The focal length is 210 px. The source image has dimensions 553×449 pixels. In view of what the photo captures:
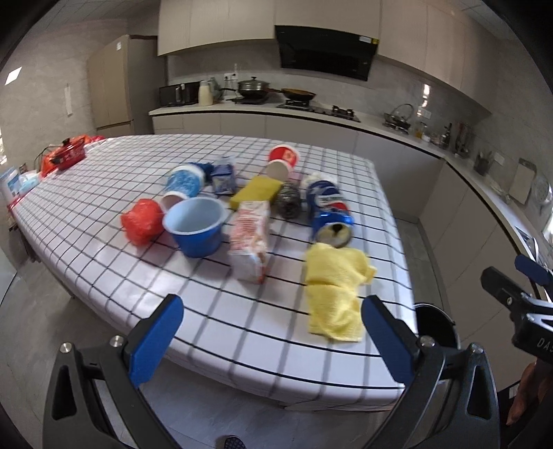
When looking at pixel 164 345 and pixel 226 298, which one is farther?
pixel 226 298

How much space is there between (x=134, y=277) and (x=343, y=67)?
2.192 m

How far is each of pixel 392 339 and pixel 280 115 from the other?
5.941 ft

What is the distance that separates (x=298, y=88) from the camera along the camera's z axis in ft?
5.769

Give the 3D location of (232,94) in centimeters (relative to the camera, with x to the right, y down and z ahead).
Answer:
(-41.6, -158.3, 195.3)

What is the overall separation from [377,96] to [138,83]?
2479 mm

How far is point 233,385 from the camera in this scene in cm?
19.1

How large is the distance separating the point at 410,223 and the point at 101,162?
7.911ft

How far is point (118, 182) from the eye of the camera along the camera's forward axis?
440 millimetres

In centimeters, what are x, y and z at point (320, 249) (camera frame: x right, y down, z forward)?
(6.0, 1.6, 24.5)

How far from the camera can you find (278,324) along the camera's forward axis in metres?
0.214

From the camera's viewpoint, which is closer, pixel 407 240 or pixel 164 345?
pixel 164 345

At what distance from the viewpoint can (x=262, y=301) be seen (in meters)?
0.235

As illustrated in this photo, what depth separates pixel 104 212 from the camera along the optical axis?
346mm

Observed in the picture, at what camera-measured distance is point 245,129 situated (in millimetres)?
1685

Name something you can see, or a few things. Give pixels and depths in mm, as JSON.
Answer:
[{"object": "checkered table", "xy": [104, 256], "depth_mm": 262}]

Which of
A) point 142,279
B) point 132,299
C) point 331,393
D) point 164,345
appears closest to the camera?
point 164,345

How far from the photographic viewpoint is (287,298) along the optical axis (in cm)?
24.0
